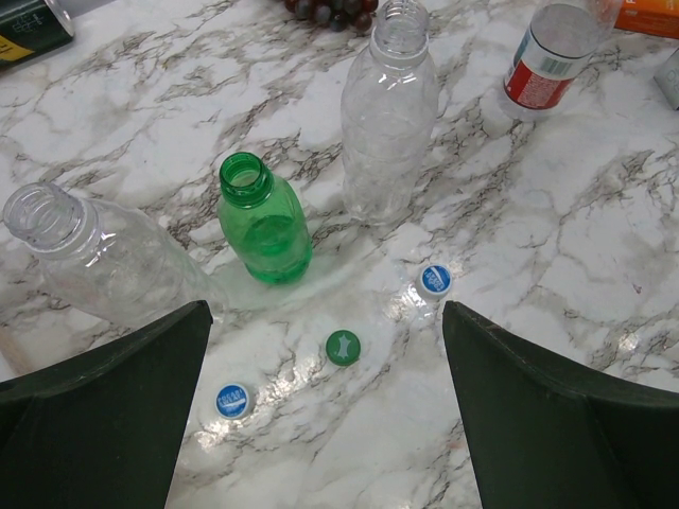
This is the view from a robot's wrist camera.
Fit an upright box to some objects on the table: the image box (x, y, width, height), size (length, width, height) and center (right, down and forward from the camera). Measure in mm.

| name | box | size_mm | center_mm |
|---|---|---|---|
| green plastic bottle | [217, 153, 95, 131] | [52, 42, 156] | [-50, -12, 311] |

